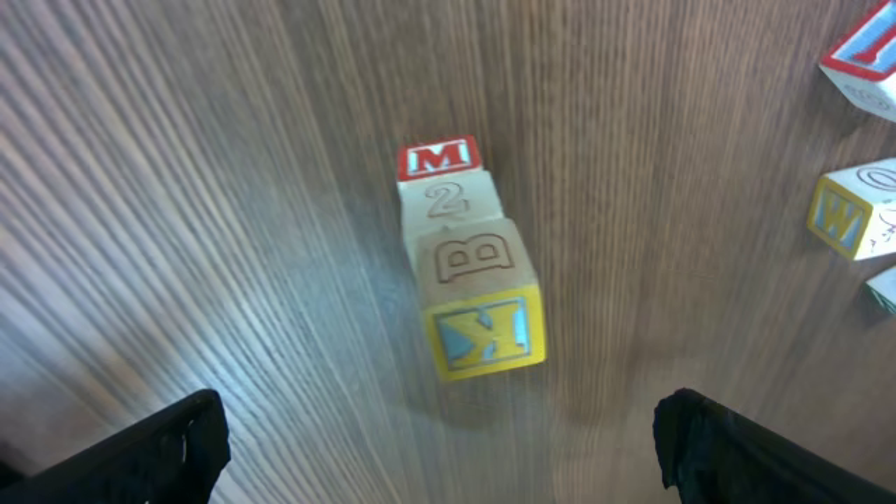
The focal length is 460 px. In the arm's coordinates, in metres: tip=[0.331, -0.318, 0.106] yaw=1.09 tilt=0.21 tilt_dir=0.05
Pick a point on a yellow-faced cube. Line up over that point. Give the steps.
Yellow-faced cube: pixel (478, 280)
Going straight down, the gripper lands at: (436, 330)
Gap right in the picture: about 0.011 m
Gap up in the picture: about 0.010 m
Picture right, in the arm's axes = (cos(yaw), sin(yaw)) = (cos(1.09), sin(1.09)) = (0.462, 0.887)
Picture up, in the arm's axes = (-sin(yaw), cos(yaw)) = (-0.887, 0.462)
Move = gap right * picture right + gap up * picture up = 0.011 * (0.462, 0.887) + 0.010 * (-0.887, 0.462) = (-0.004, 0.014) m
Goal = tip + move = (0.331, -0.318) + (-0.004, 0.014) = (0.327, -0.304) m
Length of the move = sqrt((-0.004)^2 + 0.014^2) = 0.015 m
Lined up to begin with (within 0.02 m)? 0.015 < 0.02, so yes
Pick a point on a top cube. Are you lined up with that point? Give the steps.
Top cube: pixel (450, 156)
Going straight down, the gripper lands at: (436, 330)
Gap right in the picture: about 0.011 m
Gap up in the picture: about 0.013 m
Picture right, in the arm's axes = (cos(yaw), sin(yaw)) = (cos(1.09), sin(1.09)) = (0.462, 0.887)
Picture up, in the arm's axes = (-sin(yaw), cos(yaw)) = (-0.887, 0.462)
Move = gap right * picture right + gap up * picture up = 0.011 * (0.462, 0.887) + 0.013 * (-0.887, 0.462) = (-0.006, 0.016) m
Goal = tip + move = (0.331, -0.318) + (-0.006, 0.016) = (0.325, -0.302) m
Length of the move = sqrt((-0.006)^2 + 0.016^2) = 0.017 m
Lined up (within 0.02 m)? 0.017 < 0.02, so yes
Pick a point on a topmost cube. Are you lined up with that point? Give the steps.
Topmost cube: pixel (860, 60)
Going straight down, the gripper lands at: (436, 330)
Gap right in the picture: about 0.157 m
Gap up in the picture: about 0.046 m
Picture right, in the arm's axes = (cos(yaw), sin(yaw)) = (cos(1.09), sin(1.09)) = (0.462, 0.887)
Picture up, in the arm's axes = (-sin(yaw), cos(yaw)) = (-0.887, 0.462)
Move = gap right * picture right + gap up * picture up = 0.157 * (0.462, 0.887) + 0.046 * (-0.887, 0.462) = (0.032, 0.161) m
Goal = tip + move = (0.331, -0.318) + (0.032, 0.161) = (0.363, -0.157) m
Length of the move = sqrt(0.032^2 + 0.161^2) = 0.164 m
Lined up (within 0.02 m)? 0.164 >= 0.02, so no
